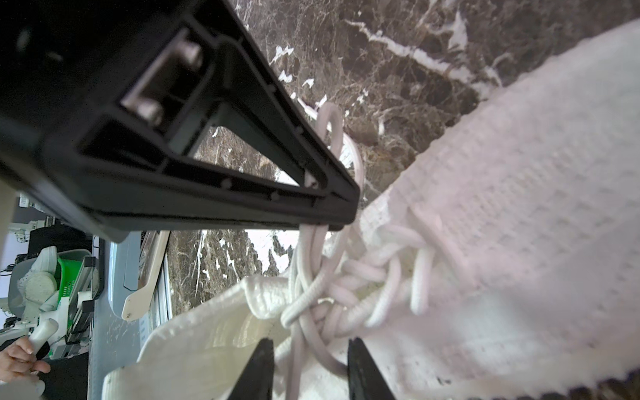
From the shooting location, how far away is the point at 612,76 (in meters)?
0.078

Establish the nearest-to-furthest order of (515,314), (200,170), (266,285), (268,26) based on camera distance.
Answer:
1. (200,170)
2. (515,314)
3. (266,285)
4. (268,26)

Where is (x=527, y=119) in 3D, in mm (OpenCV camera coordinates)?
(67, -24, 87)

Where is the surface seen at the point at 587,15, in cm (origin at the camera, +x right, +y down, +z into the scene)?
(10.5, -6.8, 10.7)

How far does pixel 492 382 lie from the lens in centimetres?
9.3

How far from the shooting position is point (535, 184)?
0.289 feet

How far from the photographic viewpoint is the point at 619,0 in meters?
0.102

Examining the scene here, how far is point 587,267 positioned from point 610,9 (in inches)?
3.74

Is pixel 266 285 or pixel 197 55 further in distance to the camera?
pixel 266 285

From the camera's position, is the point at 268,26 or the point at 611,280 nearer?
the point at 611,280

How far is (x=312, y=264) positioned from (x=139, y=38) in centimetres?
7.9

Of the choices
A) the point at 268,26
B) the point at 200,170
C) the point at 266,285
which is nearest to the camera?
the point at 200,170

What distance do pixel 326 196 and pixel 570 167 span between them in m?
0.076

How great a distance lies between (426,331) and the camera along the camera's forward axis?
99 mm

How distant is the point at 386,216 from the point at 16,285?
1.724m

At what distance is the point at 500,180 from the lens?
0.297ft

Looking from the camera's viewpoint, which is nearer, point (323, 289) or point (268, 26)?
point (323, 289)

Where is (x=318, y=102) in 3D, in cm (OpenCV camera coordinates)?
(-0.1, -7.0, 20.1)

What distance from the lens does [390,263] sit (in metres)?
0.097

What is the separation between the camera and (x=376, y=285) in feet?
0.330

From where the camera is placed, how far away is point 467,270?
91 millimetres

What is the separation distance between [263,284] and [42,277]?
4.864 ft

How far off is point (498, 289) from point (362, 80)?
0.453ft
